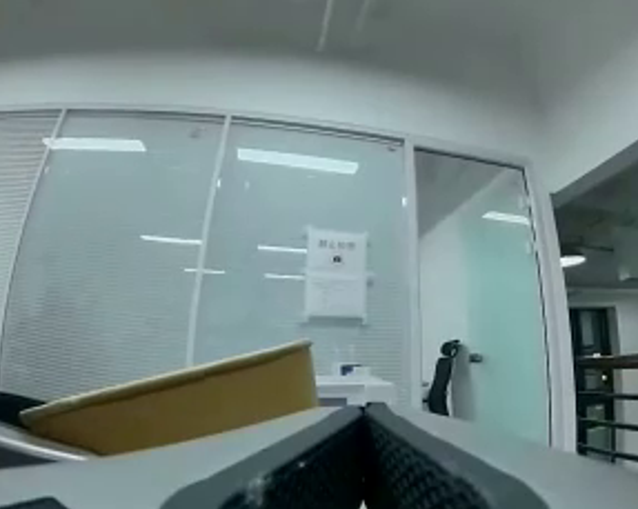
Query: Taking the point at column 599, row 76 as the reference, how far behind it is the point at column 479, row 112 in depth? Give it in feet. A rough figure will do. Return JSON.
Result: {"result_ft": 2}
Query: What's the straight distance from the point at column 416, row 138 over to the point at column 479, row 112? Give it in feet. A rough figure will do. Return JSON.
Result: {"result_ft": 2}
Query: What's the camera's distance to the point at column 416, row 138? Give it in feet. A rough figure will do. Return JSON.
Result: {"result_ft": 6}
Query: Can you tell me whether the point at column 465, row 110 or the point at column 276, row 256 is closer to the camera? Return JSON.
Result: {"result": "point at column 276, row 256"}
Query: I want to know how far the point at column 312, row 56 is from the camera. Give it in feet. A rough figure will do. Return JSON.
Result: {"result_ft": 7}
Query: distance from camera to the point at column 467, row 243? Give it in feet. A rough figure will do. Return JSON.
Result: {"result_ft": 7}
